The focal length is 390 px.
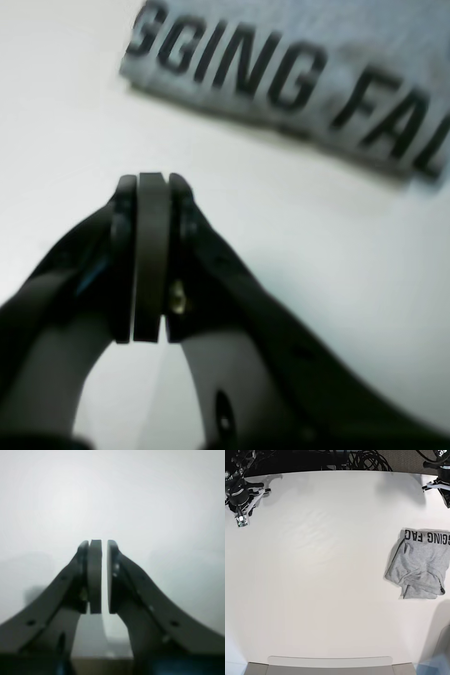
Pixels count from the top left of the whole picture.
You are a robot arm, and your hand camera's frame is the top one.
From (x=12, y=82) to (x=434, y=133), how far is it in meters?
0.265

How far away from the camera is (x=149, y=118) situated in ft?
0.812

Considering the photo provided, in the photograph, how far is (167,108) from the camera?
10.24 inches

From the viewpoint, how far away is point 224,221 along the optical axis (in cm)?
24.3

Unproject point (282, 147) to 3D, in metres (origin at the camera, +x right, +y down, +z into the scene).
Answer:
(0.035, -0.050, 0.263)

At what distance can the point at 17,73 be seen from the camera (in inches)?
9.85

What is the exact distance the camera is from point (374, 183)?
0.857ft

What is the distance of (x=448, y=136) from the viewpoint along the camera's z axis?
0.789ft

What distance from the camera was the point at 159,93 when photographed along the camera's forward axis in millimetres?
263

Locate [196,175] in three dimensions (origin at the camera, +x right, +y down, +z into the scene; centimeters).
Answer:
(-1.9, -3.2, 25.1)

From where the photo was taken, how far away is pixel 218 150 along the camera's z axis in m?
0.257
